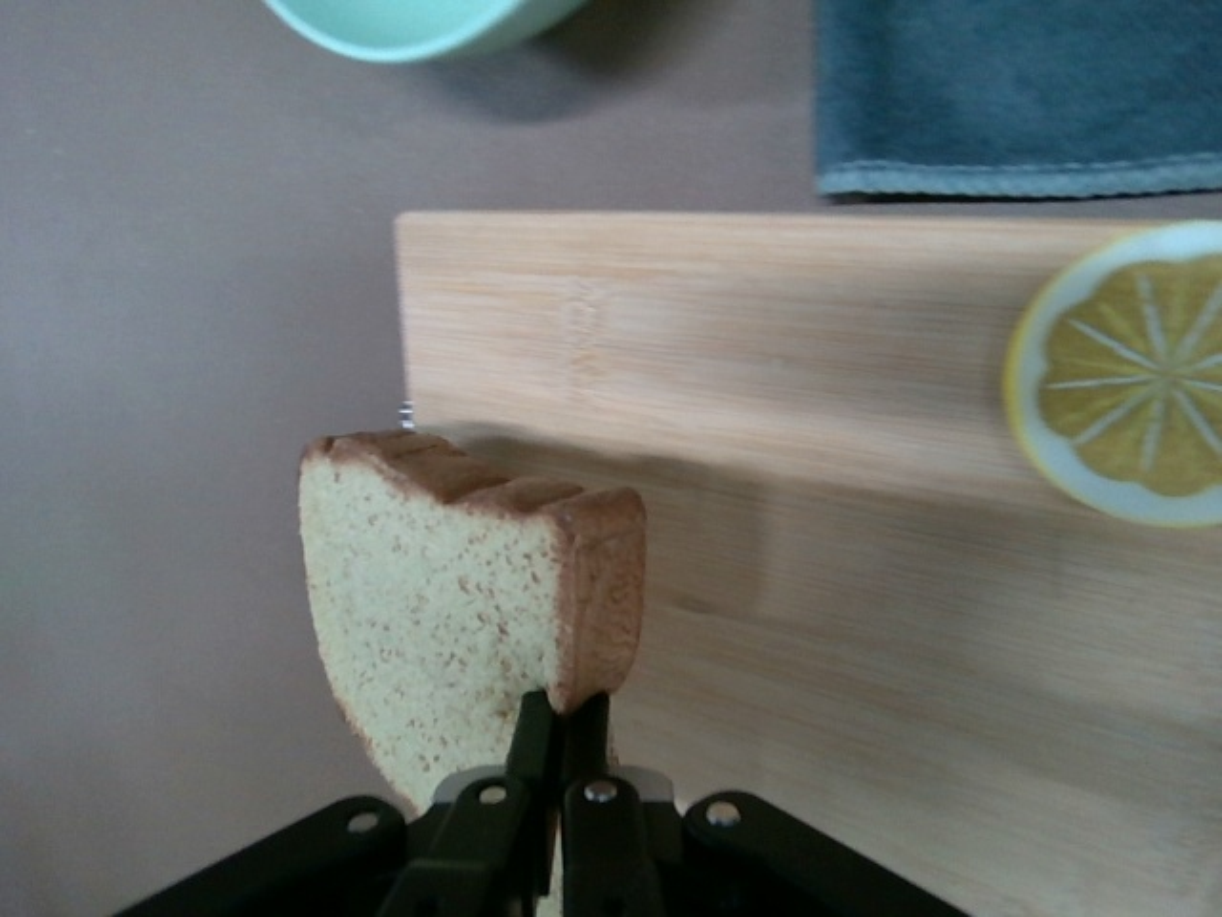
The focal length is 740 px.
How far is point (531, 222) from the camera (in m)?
0.21
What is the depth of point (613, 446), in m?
0.21
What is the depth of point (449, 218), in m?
0.22
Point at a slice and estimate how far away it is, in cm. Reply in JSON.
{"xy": [1114, 367], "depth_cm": 14.6}
